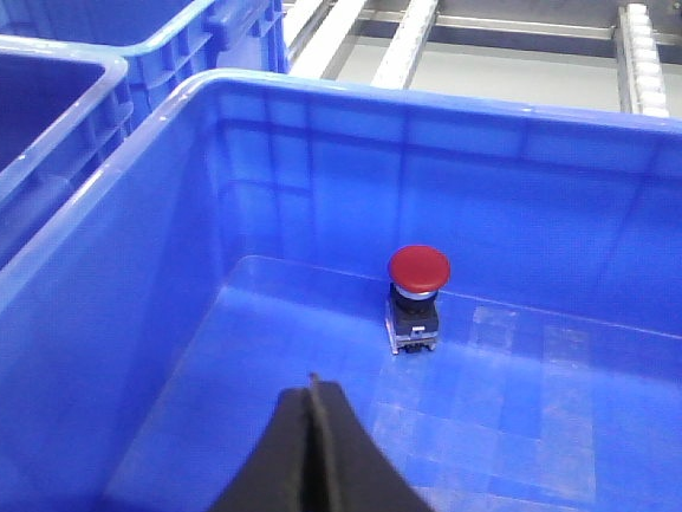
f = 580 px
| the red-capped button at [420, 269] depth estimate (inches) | 14 |
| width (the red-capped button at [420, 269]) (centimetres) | 4 |
